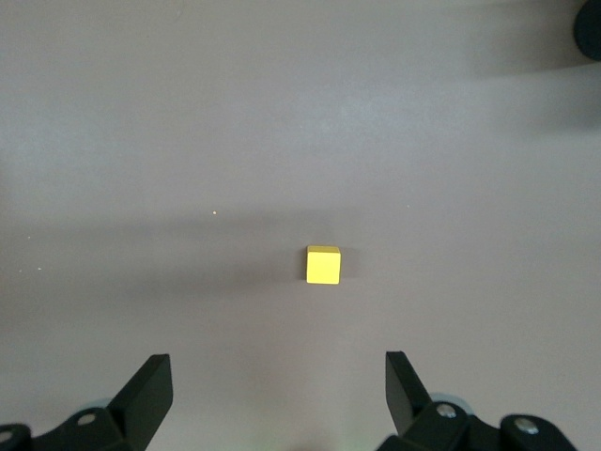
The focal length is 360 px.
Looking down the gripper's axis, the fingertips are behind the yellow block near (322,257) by 0.380 metres.
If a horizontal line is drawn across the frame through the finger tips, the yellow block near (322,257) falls above it.
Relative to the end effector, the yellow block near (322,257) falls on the right.
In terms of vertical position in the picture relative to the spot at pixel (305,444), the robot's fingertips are further up.
